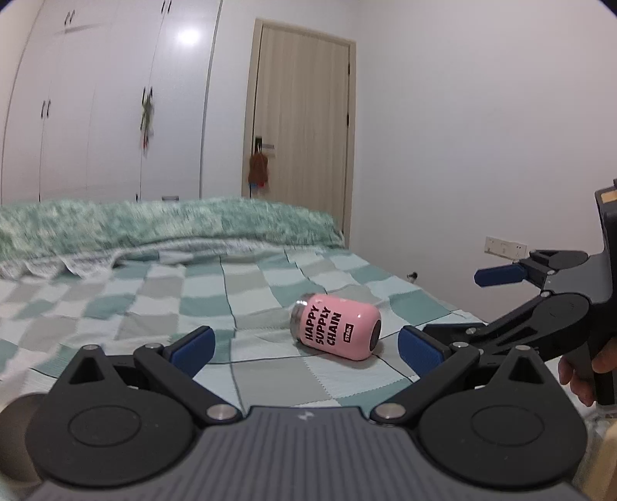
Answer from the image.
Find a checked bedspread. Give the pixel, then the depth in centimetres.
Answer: x=162, y=293, 54.5 centimeters
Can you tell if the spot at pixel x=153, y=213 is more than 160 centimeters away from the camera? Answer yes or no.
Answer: no
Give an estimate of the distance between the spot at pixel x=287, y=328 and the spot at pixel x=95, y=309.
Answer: about 35.7 centimeters
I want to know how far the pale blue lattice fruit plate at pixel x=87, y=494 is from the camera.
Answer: I can't answer that: there isn't a pale blue lattice fruit plate in the photo.
